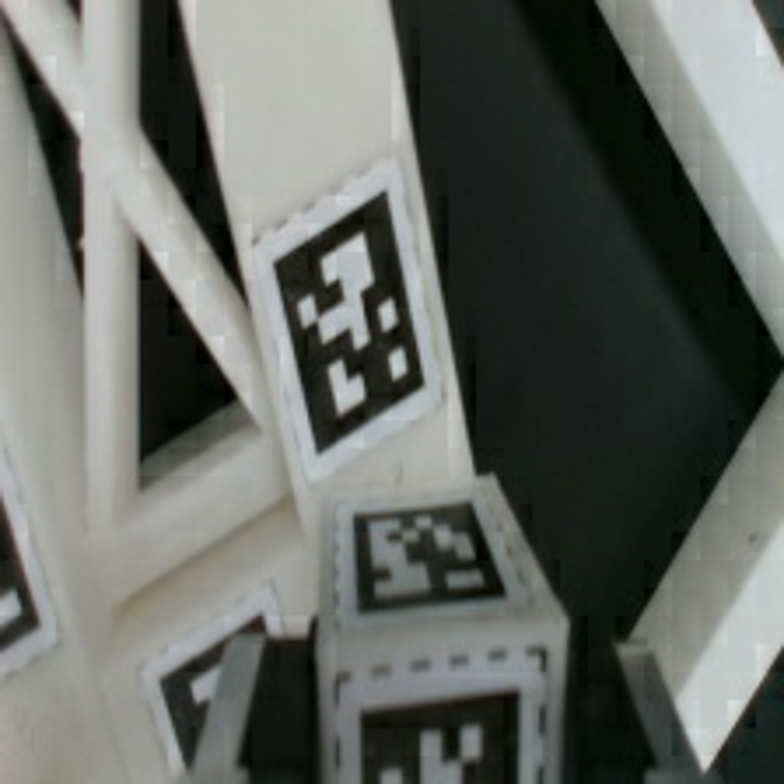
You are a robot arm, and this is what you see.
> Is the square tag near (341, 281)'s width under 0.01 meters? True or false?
false
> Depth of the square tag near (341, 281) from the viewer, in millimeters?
about 103 millimeters
